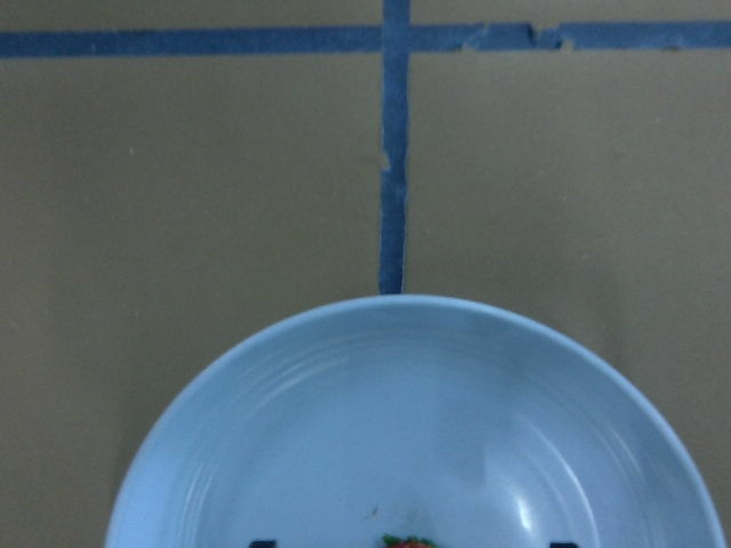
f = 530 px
**Question:** distance camera the plate at pixel 400,388
a. 185 millimetres
b. 293 millimetres
**Answer:** a

**Question:** Camera distance of point 254,280?
a. 394 millimetres
b. 186 millimetres
**Answer:** b

**Question:** How far from the camera would you say point 513,107 is?
a. 182 millimetres
b. 352 millimetres
**Answer:** a

**Question:** Checking: how far is point 324,289 from my camera right now?
a. 186 millimetres
b. 106 millimetres
**Answer:** a

